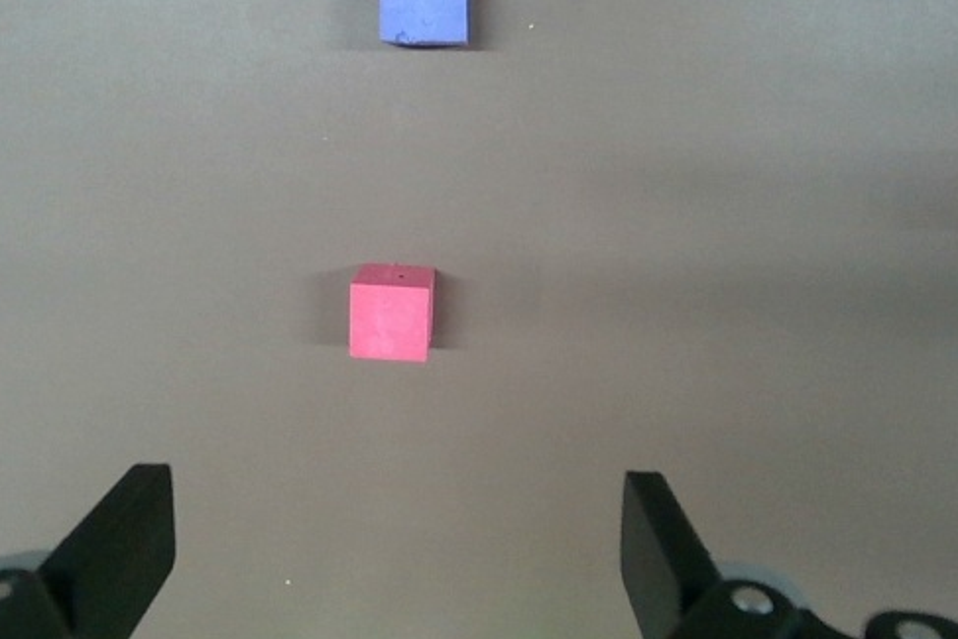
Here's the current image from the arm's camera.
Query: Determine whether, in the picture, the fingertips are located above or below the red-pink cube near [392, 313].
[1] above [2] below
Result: 2
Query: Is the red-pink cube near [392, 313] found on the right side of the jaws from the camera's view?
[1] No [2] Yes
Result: 1
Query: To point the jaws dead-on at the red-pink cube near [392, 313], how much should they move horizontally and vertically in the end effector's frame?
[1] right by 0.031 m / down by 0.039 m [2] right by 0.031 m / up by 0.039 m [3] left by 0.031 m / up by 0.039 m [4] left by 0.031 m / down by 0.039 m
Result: 4
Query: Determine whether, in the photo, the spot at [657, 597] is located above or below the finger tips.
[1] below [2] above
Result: 1
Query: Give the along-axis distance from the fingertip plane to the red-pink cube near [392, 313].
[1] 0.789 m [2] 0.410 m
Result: 2
